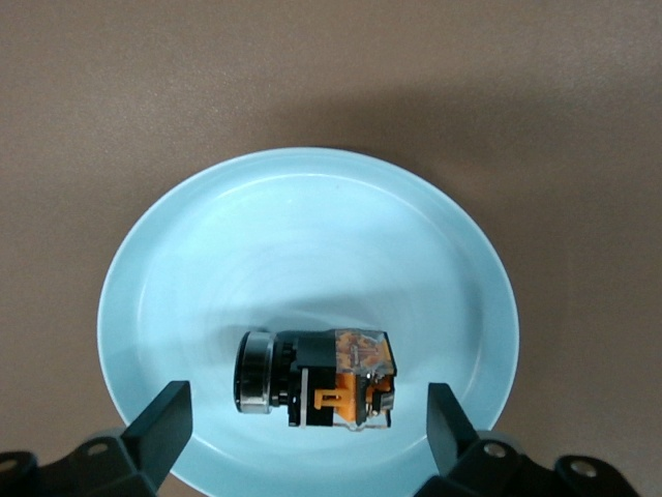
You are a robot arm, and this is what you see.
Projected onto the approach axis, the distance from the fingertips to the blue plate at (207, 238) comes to 0.018 m.
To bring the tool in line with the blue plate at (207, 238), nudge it left.
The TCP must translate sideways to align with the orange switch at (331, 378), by 0.009 m to the right.
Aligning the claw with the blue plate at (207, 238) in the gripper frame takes 0.046 m to the left and 0.067 m up.
